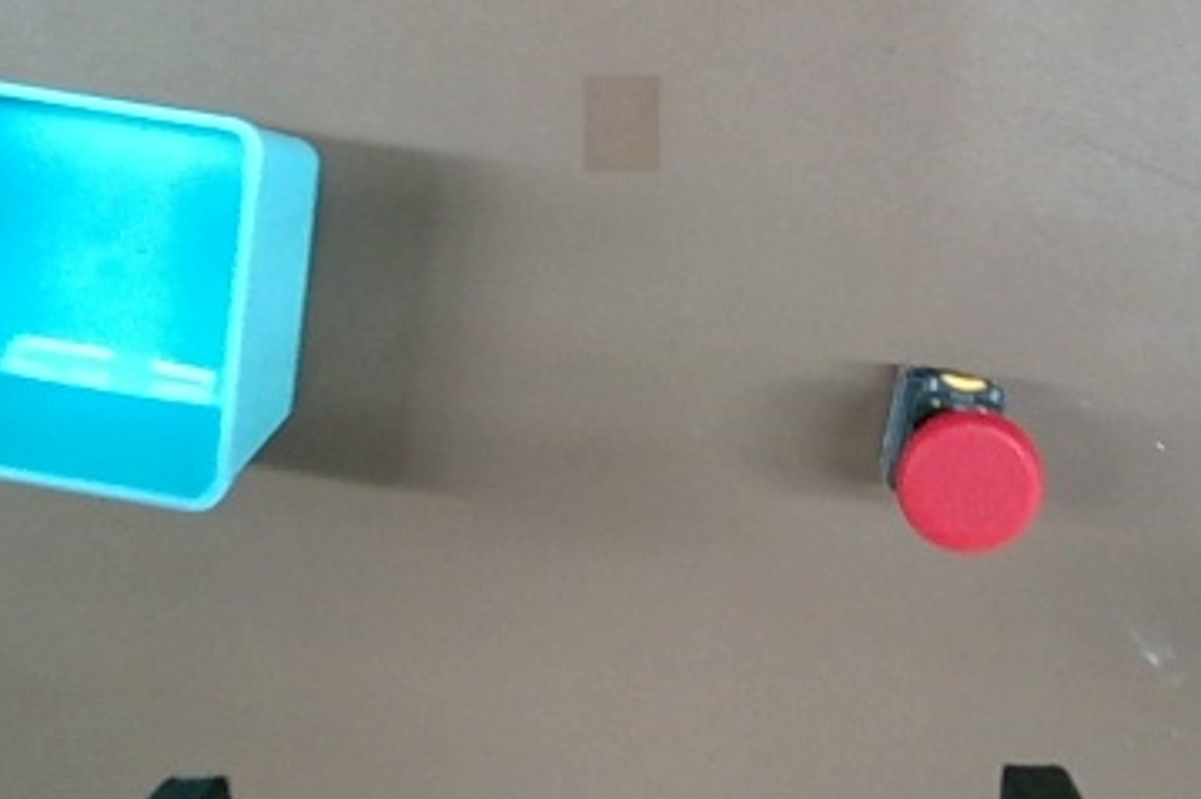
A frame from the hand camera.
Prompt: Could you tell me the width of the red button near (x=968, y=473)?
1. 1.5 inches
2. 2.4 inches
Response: 1

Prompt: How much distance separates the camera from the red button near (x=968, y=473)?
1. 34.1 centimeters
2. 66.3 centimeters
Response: 1

